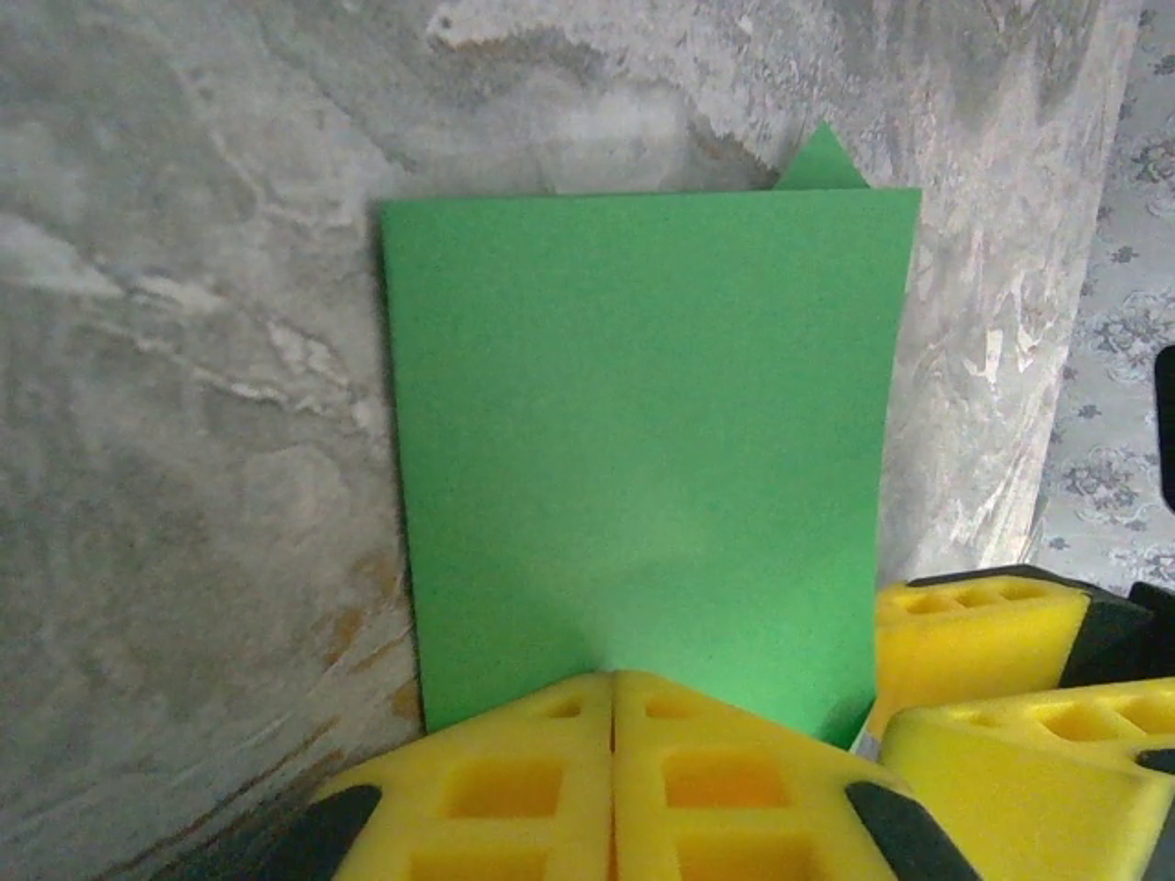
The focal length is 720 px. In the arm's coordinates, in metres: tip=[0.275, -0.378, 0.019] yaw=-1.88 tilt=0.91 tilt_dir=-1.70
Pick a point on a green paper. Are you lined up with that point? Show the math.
Green paper: pixel (643, 380)
Spot straight below the gripper: (575, 696)
Error right in the picture ≈ 0.005 m
Error up in the picture ≈ 0.043 m
Picture right, in the arm's axes = (cos(yaw), sin(yaw)) = (cos(-1.88), sin(-1.88)) = (-0.304, -0.953)
Picture up, in the arm's axes = (-sin(yaw), cos(yaw)) = (0.953, -0.304)
Move = error right × picture right + error up × picture up = 0.005 × (-0.304, -0.953) + 0.043 × (0.953, -0.304) = (0.039, -0.018) m
New position = tip + move = (0.275, -0.378) + (0.039, -0.018) = (0.314, -0.396) m
Length of the move = √(0.039² + (-0.018)²) = 0.043 m
Lined up (within 0.02 m)? 0.043 ≥ 0.02, so no
